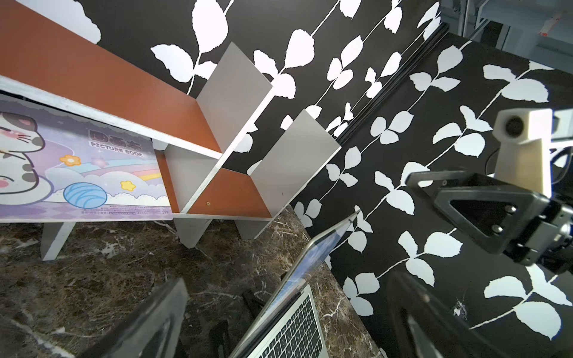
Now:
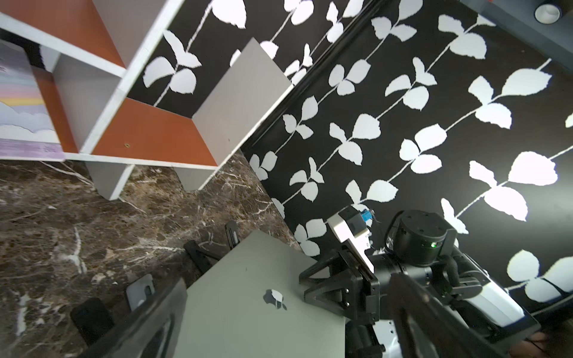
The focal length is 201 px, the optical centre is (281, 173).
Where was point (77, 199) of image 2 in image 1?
[166, 246]
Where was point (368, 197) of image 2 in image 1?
[426, 251]
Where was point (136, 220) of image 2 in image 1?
[205, 266]
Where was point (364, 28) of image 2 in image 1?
[403, 83]
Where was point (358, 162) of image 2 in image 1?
[410, 211]
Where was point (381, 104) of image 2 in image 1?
[429, 152]
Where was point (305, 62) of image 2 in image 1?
[346, 117]
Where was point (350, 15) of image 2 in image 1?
[388, 74]
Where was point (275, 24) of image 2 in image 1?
[319, 91]
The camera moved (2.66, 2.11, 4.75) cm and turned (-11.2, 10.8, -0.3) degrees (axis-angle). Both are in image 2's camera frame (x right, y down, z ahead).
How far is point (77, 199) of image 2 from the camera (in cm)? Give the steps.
Match in image 1: (166, 246)
Lens distortion: small
Without the rotation = (166, 246) rotated by (11.2, -10.8, 0.3) degrees = (117, 210)
Parallax in x = 117 − 77 = 40 px
Pixels from centre = 117 − 281 = -164 px
Depth = (focal length × move right − pixels from centre × move ahead) / parallax = (201 × 2.66 − (-164) × 4.75) / 40 = (534.66 − (-779)) / 40 = 1313.66 / 40 = 32.8 cm
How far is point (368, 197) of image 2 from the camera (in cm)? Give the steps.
Match in image 1: (426, 251)
Lens distortion: small
Without the rotation = (426, 251) rotated by (11.2, -10.8, 0.3) degrees = (369, 203)
Parallax in y = 203 − 197 = 6 px, too small to triangulate
Estimated depth ≈ 76.5 cm
